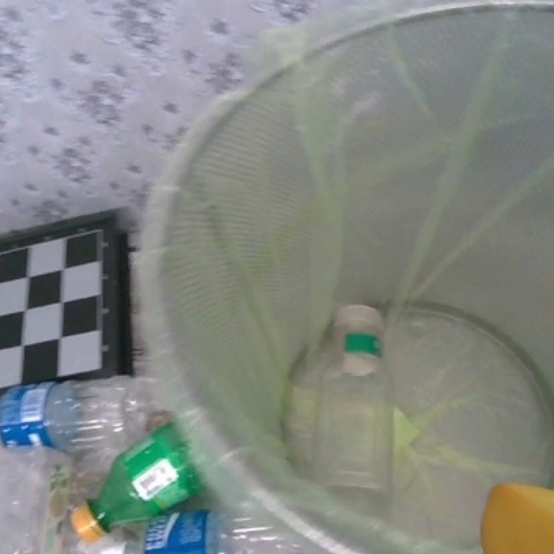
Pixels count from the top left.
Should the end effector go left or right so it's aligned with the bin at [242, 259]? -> right
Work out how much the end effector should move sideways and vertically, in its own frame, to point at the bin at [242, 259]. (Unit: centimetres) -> right 1.6 cm / down 3.2 cm
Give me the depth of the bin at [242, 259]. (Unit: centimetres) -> 31.0 cm
